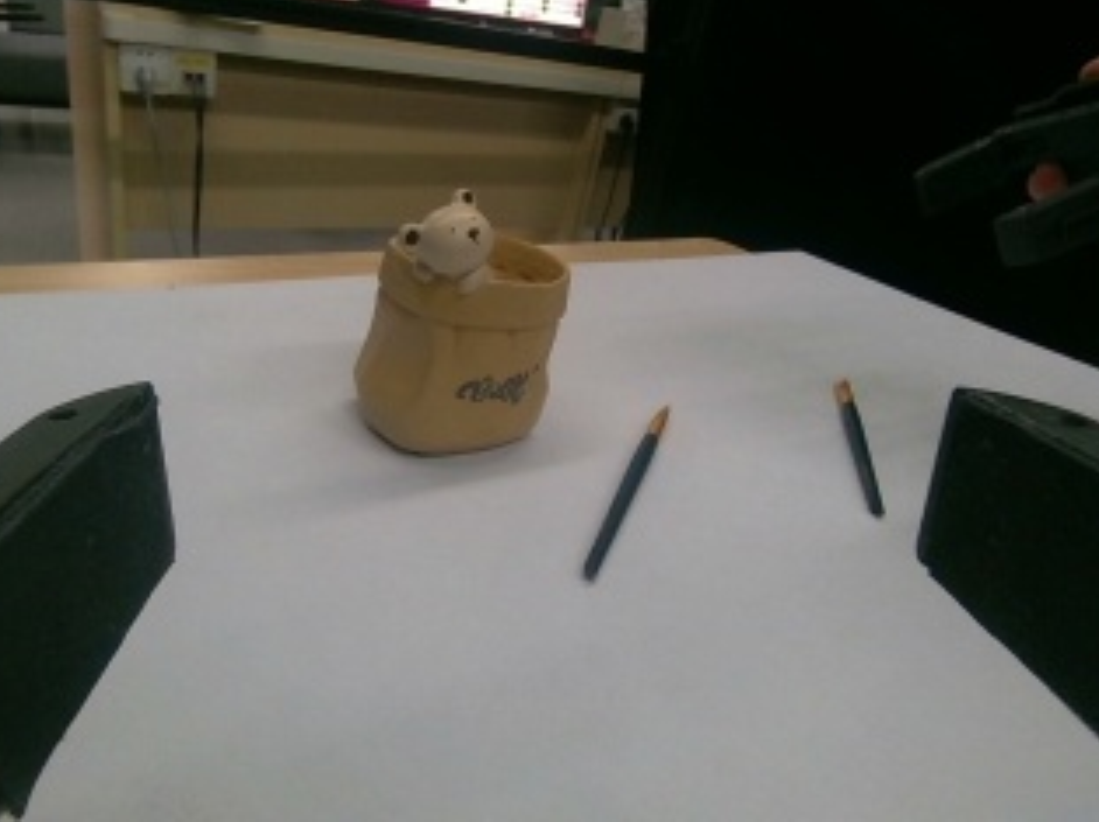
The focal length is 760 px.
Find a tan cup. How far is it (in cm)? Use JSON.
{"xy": [453, 358], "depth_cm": 29.3}
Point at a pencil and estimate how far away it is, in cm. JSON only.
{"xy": [642, 456], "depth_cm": 33.3}
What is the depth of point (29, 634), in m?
0.066
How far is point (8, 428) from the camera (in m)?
0.284
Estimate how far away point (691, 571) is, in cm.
27.6
